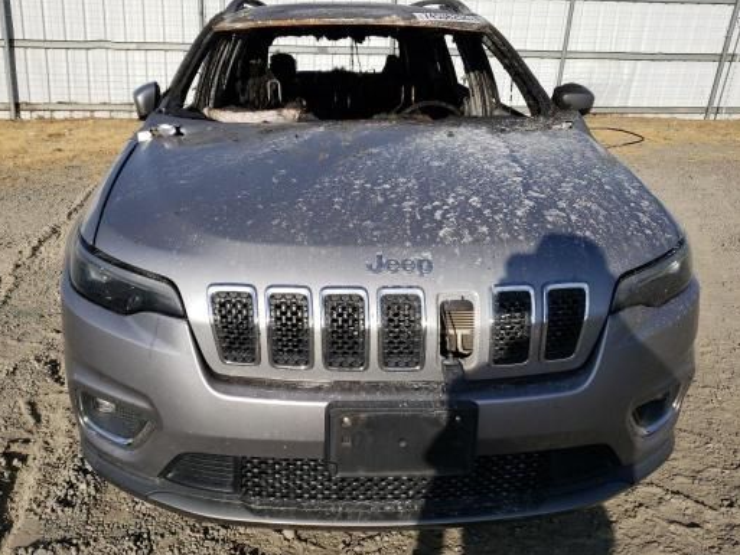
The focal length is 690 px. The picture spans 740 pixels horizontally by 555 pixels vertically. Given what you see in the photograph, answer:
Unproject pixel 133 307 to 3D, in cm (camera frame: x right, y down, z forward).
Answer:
(-62, 8, 179)

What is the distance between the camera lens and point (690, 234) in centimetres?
560

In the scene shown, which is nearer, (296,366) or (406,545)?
(296,366)

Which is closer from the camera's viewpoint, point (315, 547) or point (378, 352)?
point (378, 352)

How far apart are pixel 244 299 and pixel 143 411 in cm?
41

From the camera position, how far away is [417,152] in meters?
2.47

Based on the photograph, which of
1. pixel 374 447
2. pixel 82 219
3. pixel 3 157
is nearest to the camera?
pixel 374 447

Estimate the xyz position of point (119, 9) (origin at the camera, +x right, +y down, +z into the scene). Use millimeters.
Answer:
(-4052, -4332, 10958)

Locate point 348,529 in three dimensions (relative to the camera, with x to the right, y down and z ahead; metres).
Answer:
(-0.06, 0.65, 1.80)

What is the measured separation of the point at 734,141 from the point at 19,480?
11.3 metres

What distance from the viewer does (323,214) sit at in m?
1.94

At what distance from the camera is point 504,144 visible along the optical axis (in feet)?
8.49

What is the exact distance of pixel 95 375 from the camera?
1841mm

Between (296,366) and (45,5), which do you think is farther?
(45,5)

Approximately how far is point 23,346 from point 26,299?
660mm

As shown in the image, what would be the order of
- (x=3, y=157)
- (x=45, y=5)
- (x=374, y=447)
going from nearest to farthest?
(x=374, y=447)
(x=3, y=157)
(x=45, y=5)

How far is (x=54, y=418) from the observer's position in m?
2.79

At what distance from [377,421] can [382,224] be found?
1.79 feet

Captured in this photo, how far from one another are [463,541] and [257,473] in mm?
787

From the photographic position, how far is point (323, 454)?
1.72 m

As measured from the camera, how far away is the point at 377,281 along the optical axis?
5.64 ft

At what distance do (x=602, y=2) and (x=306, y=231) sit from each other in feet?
40.3

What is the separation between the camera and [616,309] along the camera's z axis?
1845 mm
